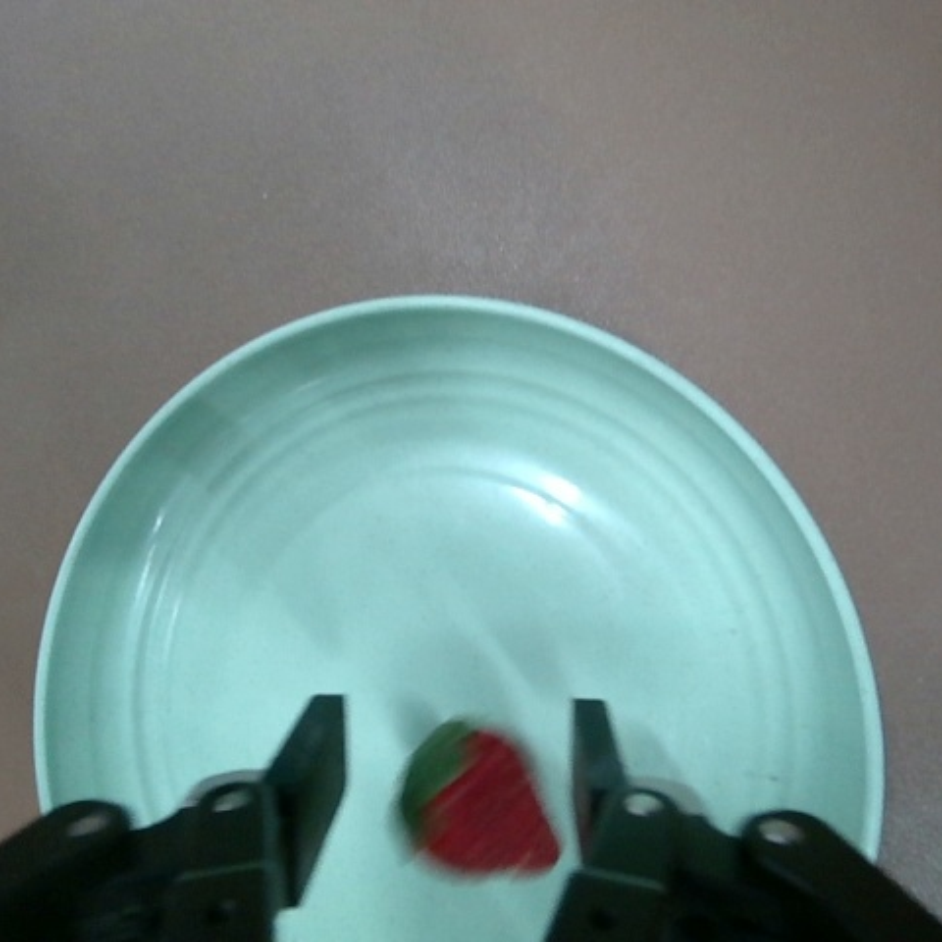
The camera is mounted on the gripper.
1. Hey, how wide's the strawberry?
1.2 inches.
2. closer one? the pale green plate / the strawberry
The strawberry.
